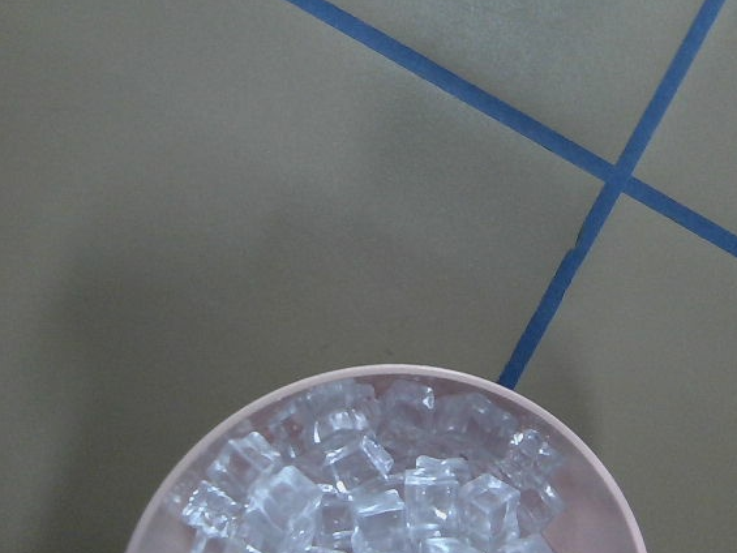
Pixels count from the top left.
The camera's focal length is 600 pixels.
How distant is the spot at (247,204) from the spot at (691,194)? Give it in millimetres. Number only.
237
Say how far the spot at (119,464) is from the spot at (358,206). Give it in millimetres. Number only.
181
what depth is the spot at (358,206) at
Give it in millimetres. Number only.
314
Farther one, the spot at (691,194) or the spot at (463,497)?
spot at (691,194)
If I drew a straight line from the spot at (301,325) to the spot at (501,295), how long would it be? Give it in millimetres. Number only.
106
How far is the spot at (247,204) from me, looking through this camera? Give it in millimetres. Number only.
309
